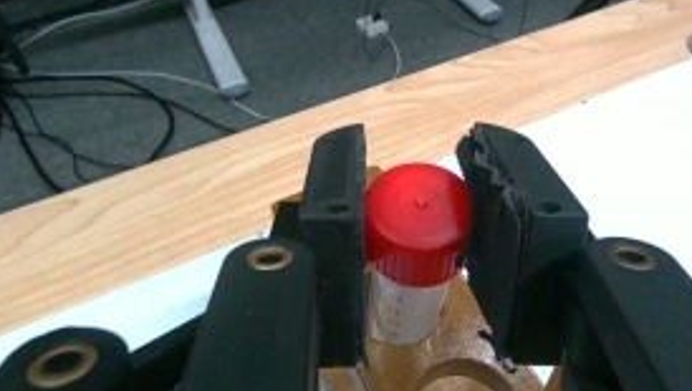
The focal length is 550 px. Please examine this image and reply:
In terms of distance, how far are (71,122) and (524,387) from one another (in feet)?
4.636

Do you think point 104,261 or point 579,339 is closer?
point 579,339

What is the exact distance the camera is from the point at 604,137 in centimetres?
29.3

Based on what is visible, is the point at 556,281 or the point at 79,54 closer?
the point at 556,281

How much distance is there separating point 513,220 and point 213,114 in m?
1.291

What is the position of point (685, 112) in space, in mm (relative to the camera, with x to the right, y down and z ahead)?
(195, -48, 303)

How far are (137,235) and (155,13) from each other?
1553 mm

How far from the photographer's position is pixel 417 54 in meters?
1.420

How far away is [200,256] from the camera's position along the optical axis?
11.05 inches

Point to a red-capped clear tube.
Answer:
(412, 230)

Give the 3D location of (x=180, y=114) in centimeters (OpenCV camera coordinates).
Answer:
(-39.4, -19.5, 131.6)

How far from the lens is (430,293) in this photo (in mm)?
98

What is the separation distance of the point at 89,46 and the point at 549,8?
1.318 metres

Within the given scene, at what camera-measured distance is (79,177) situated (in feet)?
3.928

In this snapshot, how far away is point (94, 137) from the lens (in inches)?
50.65

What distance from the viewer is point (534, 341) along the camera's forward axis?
0.263ft

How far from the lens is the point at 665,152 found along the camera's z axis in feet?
0.928

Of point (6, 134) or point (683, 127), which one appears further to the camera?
point (6, 134)
